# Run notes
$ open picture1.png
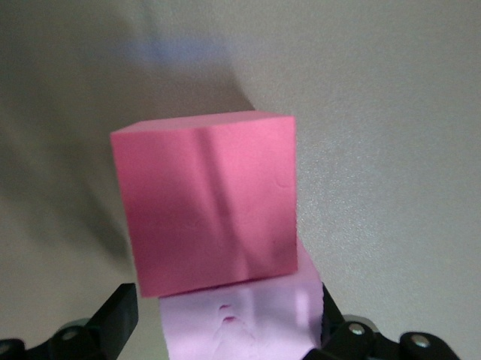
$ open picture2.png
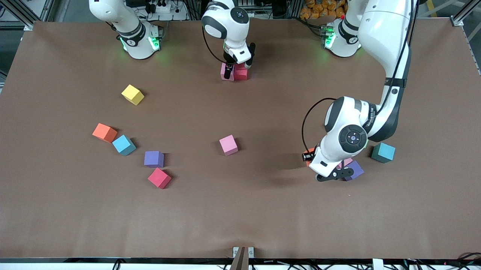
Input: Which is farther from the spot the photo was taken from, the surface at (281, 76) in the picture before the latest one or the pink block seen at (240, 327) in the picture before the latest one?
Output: the surface at (281, 76) in the picture before the latest one
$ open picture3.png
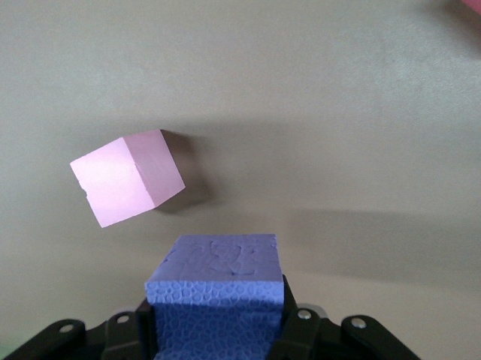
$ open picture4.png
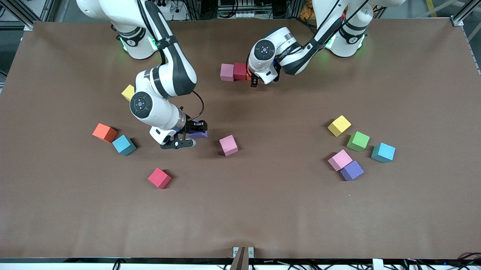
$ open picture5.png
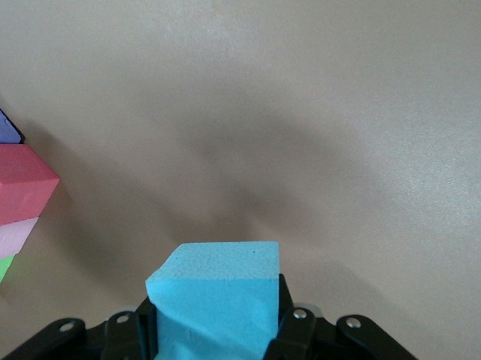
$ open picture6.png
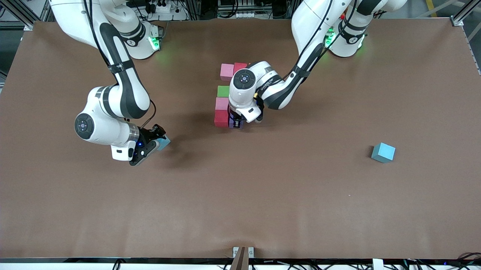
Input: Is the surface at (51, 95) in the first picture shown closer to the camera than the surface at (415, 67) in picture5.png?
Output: yes
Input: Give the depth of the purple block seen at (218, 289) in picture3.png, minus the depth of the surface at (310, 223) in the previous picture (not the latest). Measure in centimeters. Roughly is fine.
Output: -12 cm
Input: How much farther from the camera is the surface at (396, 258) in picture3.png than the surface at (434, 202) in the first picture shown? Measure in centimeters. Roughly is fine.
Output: 8 cm
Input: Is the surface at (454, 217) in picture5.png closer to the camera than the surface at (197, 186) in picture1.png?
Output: no
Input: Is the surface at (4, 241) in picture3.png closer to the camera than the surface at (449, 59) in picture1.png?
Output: no
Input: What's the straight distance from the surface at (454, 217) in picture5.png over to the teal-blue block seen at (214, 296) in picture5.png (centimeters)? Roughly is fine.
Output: approximately 19 cm
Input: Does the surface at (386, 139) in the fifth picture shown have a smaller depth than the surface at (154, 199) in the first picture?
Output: no
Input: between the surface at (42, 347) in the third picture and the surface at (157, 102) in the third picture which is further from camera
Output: the surface at (157, 102) in the third picture
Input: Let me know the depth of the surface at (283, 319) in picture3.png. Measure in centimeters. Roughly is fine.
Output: approximately 12 cm
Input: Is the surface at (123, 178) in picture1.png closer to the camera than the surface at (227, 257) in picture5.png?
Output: yes
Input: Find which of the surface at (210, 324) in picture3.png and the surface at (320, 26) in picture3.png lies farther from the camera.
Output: the surface at (320, 26) in picture3.png
